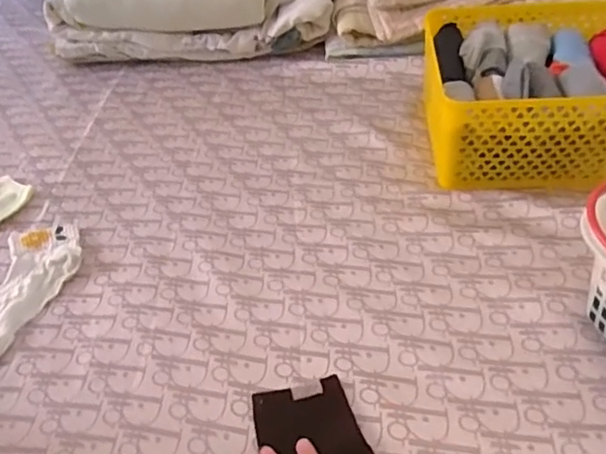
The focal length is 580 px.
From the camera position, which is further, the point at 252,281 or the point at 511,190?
the point at 511,190

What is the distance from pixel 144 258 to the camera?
0.586 m

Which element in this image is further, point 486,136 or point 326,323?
point 486,136

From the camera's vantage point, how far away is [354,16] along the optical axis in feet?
2.605

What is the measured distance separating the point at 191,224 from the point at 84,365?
0.185 meters

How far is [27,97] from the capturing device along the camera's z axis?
2.677ft

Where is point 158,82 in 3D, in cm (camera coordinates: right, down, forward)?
(-20.7, -20.8, 82.2)

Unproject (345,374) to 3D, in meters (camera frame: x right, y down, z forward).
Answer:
(0.035, 0.123, 0.479)

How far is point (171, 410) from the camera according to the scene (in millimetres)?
468

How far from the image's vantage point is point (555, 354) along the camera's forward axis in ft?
1.583

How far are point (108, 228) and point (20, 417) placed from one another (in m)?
0.217

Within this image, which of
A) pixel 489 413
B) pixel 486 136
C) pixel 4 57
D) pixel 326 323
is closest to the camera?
pixel 489 413

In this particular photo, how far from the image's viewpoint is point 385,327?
509mm

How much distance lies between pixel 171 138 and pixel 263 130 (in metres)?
0.117

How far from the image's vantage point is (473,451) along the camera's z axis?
0.430 meters

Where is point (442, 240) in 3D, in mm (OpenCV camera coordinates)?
(138, 13, 575)

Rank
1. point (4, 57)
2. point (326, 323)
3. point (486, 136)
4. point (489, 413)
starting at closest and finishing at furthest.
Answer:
point (489, 413), point (326, 323), point (486, 136), point (4, 57)

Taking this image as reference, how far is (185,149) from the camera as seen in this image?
0.711m

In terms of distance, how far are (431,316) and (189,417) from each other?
0.225m

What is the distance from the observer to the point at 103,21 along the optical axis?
0.784m

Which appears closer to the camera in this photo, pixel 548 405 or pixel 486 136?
pixel 548 405

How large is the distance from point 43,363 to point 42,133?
0.366m

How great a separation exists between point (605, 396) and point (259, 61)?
61.8 centimetres
